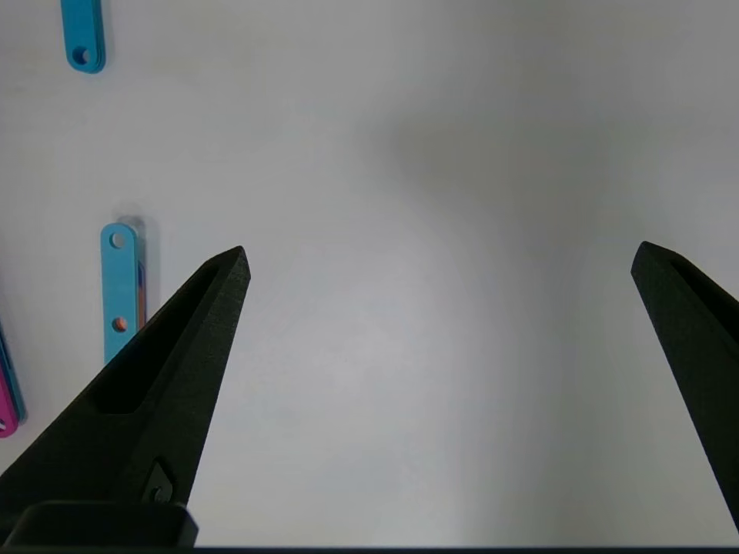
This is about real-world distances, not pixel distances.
The spot at <45, 232> and the spot at <646, 531> are 40.3 cm apart.
Between the spot at <615, 58> and the spot at <172, 255>, the greater distance from the camera belongs to the spot at <172, 255>.
Of the spot at <600, 59> and the spot at <45, 232>, the one in front from the camera's view is the spot at <600, 59>.
